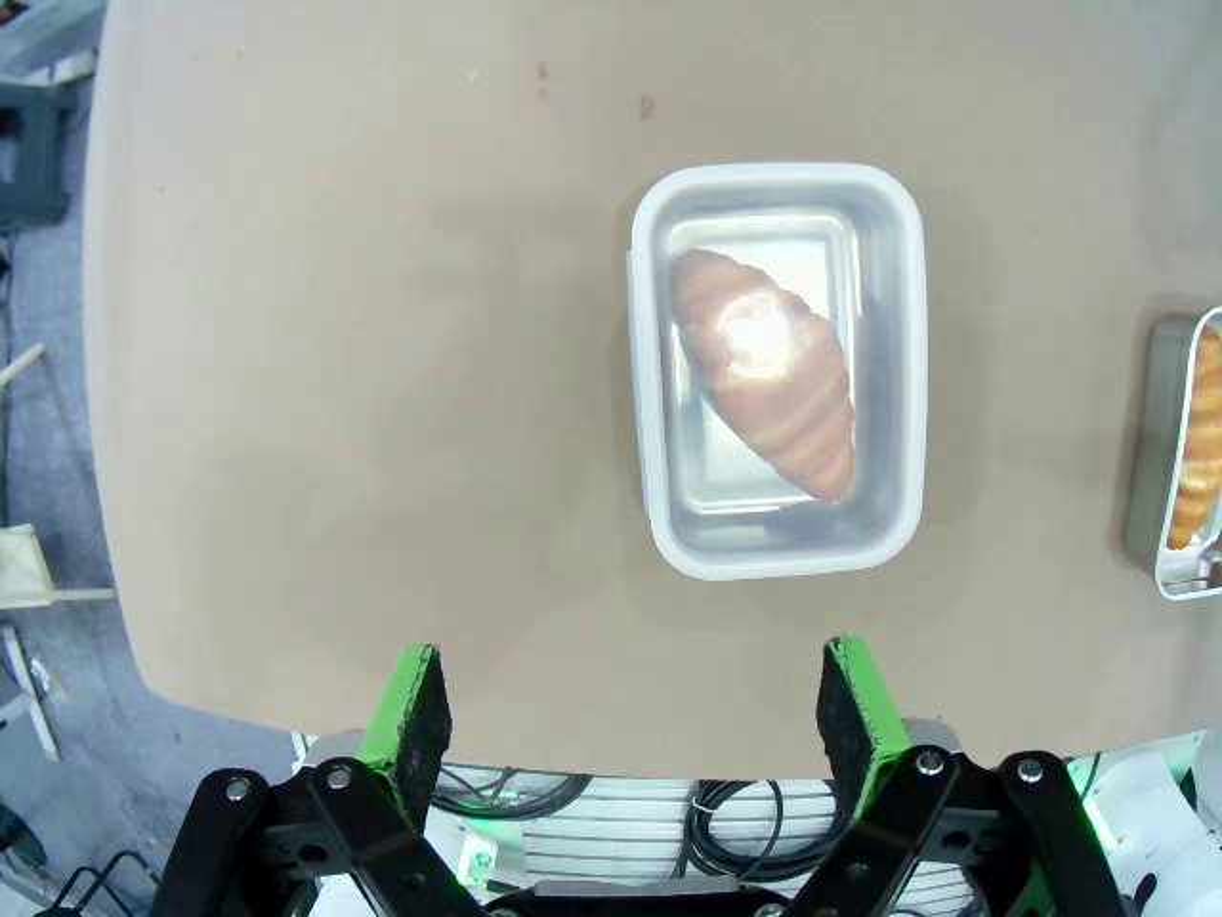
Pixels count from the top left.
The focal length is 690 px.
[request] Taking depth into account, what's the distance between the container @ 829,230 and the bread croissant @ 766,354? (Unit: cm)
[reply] approximately 8.7 cm
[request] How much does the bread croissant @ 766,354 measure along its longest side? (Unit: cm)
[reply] approximately 12.6 cm
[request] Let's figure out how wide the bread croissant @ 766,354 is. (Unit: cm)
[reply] approximately 6.7 cm
